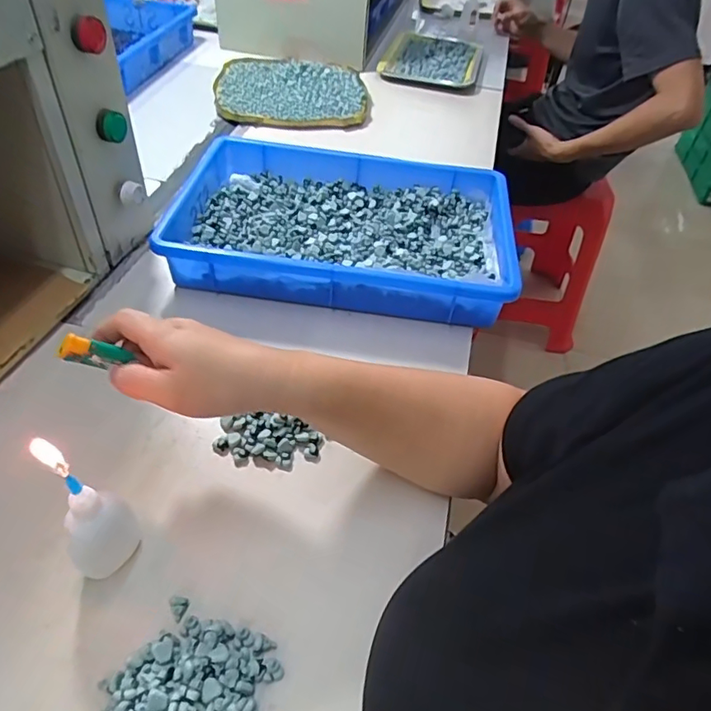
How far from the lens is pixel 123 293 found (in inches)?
21.96

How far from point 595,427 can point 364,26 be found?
1.00 metres

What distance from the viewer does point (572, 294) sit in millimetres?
1609

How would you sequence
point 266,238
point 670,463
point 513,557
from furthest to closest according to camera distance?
point 266,238
point 513,557
point 670,463

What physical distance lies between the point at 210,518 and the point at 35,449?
0.479ft

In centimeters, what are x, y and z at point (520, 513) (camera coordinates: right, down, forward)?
(8.0, 7.6, 25.9)

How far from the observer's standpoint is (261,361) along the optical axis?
0.35 metres

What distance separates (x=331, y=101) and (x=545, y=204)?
690 mm

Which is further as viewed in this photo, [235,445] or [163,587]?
[235,445]

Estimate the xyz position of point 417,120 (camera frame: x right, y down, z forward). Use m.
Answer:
(0.122, -0.458, 1.045)

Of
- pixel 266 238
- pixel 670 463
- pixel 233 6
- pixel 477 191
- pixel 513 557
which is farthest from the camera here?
pixel 233 6

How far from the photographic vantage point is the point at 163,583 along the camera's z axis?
0.36 metres

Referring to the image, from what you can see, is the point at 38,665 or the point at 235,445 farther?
the point at 235,445

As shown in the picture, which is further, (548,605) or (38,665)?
(38,665)

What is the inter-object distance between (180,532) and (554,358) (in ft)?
5.10

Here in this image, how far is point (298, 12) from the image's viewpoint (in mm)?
1015

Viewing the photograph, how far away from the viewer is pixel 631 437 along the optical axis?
0.22m

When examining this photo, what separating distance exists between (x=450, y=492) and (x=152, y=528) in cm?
22.2

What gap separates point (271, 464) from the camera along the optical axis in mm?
430

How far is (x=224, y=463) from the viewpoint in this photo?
430mm

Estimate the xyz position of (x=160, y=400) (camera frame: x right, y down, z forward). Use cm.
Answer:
(-12.0, 2.8, 33.1)

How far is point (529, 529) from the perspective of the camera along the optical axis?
244 millimetres

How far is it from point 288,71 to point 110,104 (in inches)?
22.69
